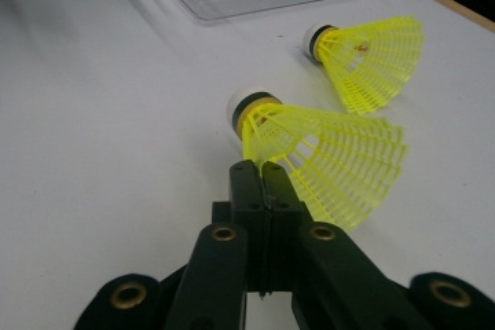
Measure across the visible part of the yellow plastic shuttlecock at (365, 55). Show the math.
True size ~ 6.0 cm
Edges: (362, 24), (371, 111)
Apparent size = sqrt((371 - 362)**2 + (111 - 24)**2) = 87 px
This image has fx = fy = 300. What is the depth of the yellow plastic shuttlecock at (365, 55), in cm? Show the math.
Distance from the camera = focal length * true size / apparent size = 300 * 6.0 / 87 = 20.7 cm
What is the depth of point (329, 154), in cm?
14.2
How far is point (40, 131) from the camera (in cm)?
16.6
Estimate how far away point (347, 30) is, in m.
0.213
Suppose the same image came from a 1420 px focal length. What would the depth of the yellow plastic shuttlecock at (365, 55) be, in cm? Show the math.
Distance from the camera = focal length * true size / apparent size = 1420 * 6.0 / 87 = 97.9 cm
